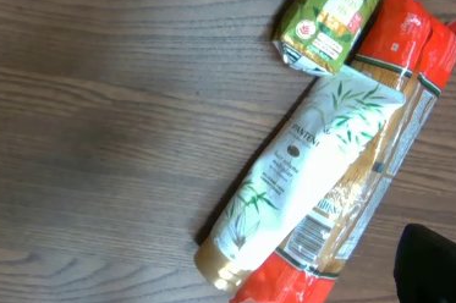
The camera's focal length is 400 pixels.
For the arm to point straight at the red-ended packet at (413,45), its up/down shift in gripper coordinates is 2.0 cm down.
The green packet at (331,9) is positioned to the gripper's right.
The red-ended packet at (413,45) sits 29.1 cm from the gripper's fingertips.
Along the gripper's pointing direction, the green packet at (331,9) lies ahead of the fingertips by 23.1 cm.
